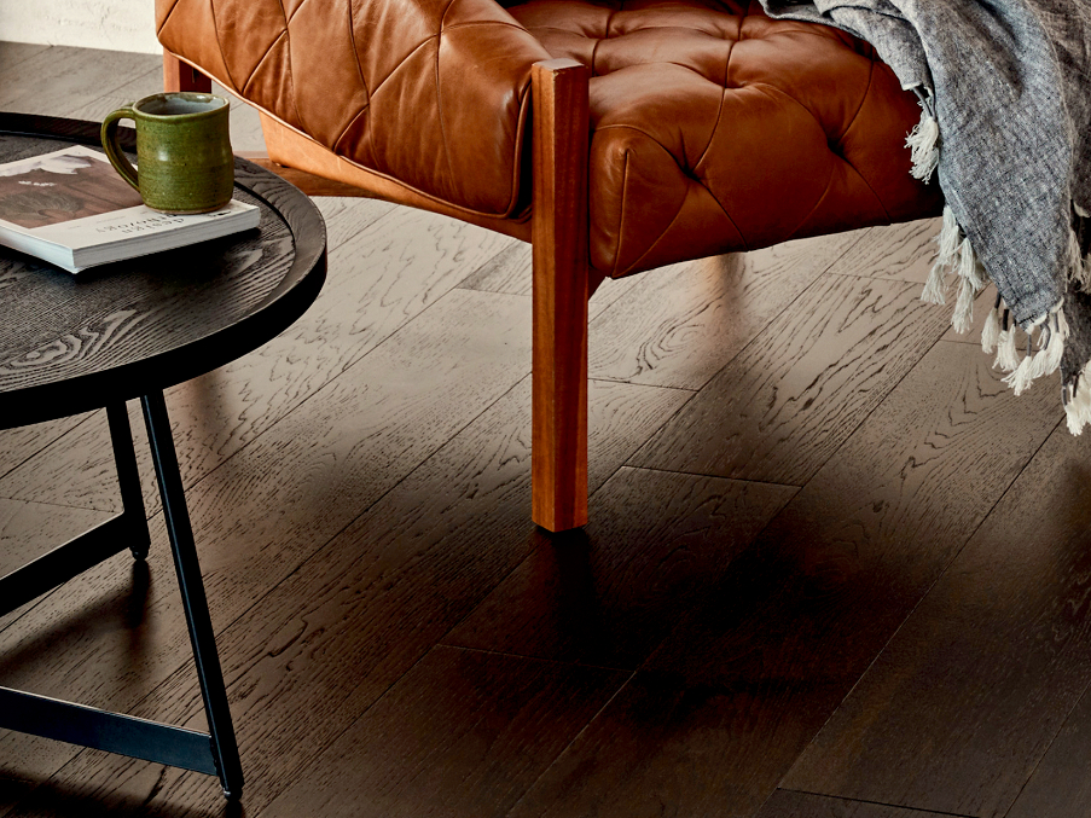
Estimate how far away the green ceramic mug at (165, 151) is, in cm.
311.0
